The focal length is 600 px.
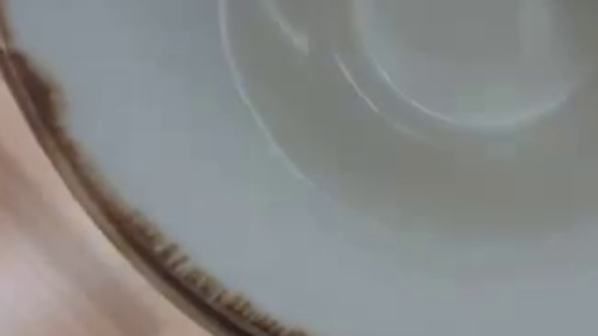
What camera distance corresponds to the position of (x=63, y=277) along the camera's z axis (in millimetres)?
224

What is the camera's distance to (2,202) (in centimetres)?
22.2

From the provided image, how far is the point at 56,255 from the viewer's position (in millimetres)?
222

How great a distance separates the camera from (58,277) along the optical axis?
0.737ft

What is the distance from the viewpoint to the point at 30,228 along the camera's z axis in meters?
0.222

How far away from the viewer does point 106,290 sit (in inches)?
8.68

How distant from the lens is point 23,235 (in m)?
0.223
